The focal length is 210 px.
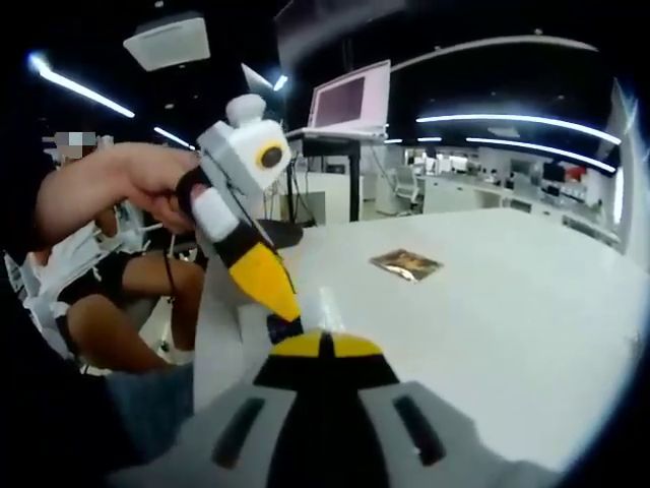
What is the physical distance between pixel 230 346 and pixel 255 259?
0.060 m

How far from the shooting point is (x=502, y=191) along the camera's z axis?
75.72 inches

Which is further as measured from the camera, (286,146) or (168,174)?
(286,146)

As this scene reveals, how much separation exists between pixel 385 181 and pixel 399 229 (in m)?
3.643

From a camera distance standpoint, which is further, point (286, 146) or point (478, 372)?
point (286, 146)

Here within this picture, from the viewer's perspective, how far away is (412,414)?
1.77 inches

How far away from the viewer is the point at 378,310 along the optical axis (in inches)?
6.04

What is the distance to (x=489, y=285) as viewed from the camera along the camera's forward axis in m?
0.169

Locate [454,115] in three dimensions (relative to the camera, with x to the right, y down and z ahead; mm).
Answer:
(3096, -3014, 3690)

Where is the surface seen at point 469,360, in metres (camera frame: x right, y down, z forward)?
(0.090, 0.073, 0.093)

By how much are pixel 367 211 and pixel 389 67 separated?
11.648 ft

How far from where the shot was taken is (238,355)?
0.358ft

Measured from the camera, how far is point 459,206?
2.308 m

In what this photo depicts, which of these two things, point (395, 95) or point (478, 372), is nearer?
point (478, 372)

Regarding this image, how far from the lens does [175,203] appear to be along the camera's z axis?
15.2cm

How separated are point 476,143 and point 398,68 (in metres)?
2.730

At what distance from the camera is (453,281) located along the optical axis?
0.186 metres
